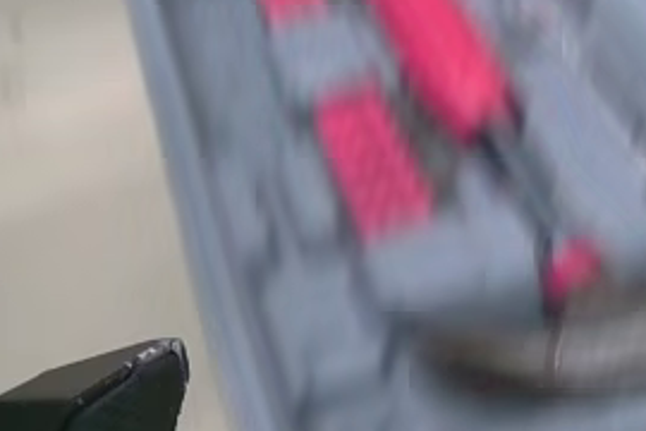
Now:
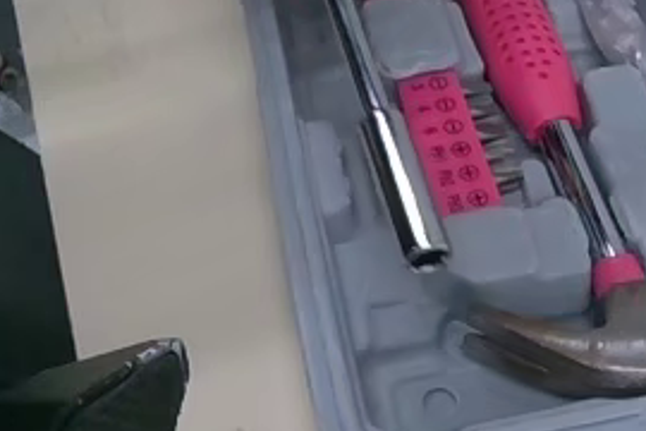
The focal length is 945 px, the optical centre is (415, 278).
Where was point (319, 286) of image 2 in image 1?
[241, 335]
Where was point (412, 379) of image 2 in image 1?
[359, 423]
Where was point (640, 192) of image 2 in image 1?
[584, 180]
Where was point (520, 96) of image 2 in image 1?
[442, 103]
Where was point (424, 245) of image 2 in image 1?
moved
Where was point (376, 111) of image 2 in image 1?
moved
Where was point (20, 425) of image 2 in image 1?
on the gripper
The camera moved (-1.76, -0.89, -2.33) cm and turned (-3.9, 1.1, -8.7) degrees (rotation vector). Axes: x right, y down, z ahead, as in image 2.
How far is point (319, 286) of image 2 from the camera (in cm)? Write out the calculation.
Same point in image 1: (241, 335)
Lens distortion: small
Corrected for the turn = (241, 335) rotated by (3.9, -1.1, 8.7) degrees = (221, 243)
Disparity in x = 221 - 319 = -98 px
Pixels from centre = 221 - 415 = -194 px
Depth = (focal length × move right - pixels from centre × move ahead) / disparity = (945 × (-1.76) - (-194) × (-2.33)) / (-98) = (-1663.2 - 452.02) / (-98) = -2115.22 / (-98) = 21.6 cm
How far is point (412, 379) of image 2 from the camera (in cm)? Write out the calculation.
Same point in image 1: (359, 423)
Lens distortion: small
Corrected for the turn = (359, 423) rotated by (3.9, -1.1, 8.7) degrees = (325, 347)
Disparity in x = 325 - 412 = -87 px
Pixels from centre = 325 - 415 = -90 px
Depth = (focal length × move right - pixels from centre × move ahead) / disparity = (945 × (-1.76) - (-90) × (-2.33)) / (-87) = (-1663.2 - 209.7) / (-87) = -1872.9 / (-87) = 21.5 cm
